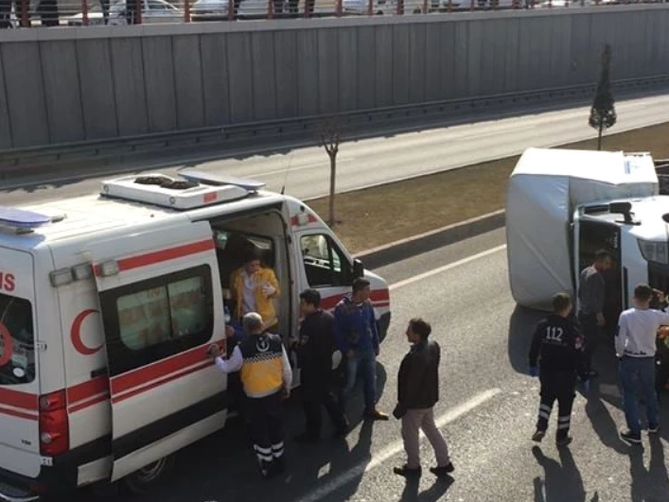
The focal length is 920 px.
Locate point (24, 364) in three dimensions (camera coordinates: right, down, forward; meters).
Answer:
(-2.25, 0.83, 6.84)

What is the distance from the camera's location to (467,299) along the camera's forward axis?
1317 cm

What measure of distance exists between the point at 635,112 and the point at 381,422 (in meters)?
31.3

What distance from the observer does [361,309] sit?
357 inches

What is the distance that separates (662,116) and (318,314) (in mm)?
30181

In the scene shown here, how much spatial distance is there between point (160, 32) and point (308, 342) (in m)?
21.4

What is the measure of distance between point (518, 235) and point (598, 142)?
1411 centimetres

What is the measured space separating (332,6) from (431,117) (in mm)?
6245

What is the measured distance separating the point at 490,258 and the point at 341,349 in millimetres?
6868

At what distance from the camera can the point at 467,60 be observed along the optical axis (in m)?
39.3

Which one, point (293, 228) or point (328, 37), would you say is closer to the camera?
point (293, 228)

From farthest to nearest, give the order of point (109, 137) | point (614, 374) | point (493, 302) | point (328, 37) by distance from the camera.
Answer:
point (328, 37) → point (109, 137) → point (493, 302) → point (614, 374)

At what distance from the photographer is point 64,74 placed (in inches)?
1020

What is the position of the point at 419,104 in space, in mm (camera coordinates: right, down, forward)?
(3378, -5790, 36188)

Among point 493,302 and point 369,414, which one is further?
point 493,302

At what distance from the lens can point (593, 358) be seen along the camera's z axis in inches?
428

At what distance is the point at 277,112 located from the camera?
31793 mm

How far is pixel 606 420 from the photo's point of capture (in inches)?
365

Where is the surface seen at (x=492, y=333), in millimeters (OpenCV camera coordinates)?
(2048, 1065, 11750)

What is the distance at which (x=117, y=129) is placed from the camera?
2731 cm

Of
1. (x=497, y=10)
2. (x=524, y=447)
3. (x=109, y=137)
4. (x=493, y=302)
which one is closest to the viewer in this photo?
(x=524, y=447)

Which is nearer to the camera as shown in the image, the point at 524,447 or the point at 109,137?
the point at 524,447

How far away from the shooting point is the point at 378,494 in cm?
779
